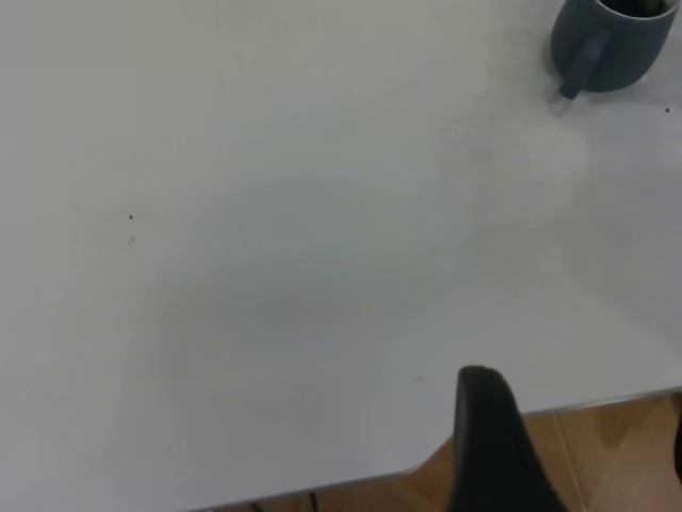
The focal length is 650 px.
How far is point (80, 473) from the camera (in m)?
0.457
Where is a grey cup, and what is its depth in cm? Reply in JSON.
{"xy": [615, 44], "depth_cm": 52.3}
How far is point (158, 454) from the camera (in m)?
0.462
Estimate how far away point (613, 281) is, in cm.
52.4
